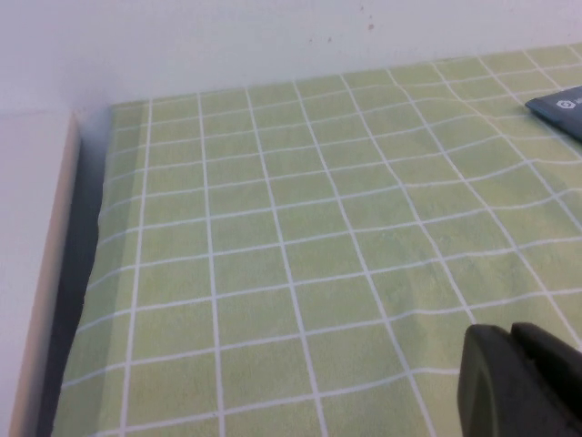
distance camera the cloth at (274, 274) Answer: About 35.0 centimetres.
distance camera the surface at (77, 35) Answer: About 52.6 centimetres.
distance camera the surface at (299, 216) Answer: About 39.8 centimetres.
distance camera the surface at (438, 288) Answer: About 33.3 centimetres.
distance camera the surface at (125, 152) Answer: About 49.1 centimetres.
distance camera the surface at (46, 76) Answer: About 54.5 centimetres.
